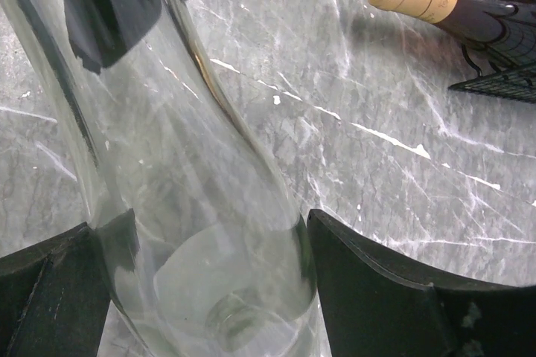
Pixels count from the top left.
### Is the wine bottle at [490, 25] on the left or right of the gripper as seen in the photo?
right

### Along the gripper's pointing direction, how far is the fingertip plane from the wine bottle at [490, 25]? Roughly is fine.
about 0.19 meters

